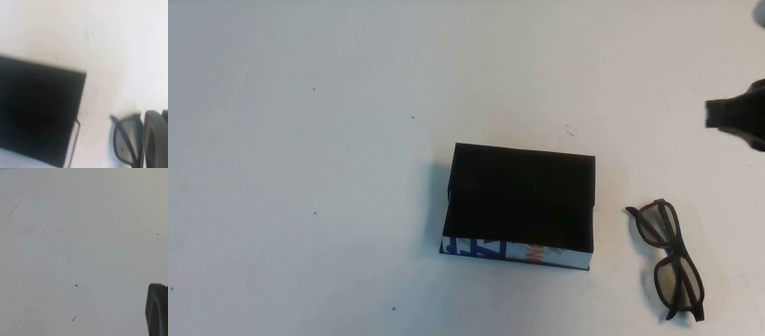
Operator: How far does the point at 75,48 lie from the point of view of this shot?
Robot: 369 mm
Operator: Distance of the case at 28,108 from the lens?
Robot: 311 mm
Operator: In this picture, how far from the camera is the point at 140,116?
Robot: 315 mm
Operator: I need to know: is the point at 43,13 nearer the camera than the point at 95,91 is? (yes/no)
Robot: no
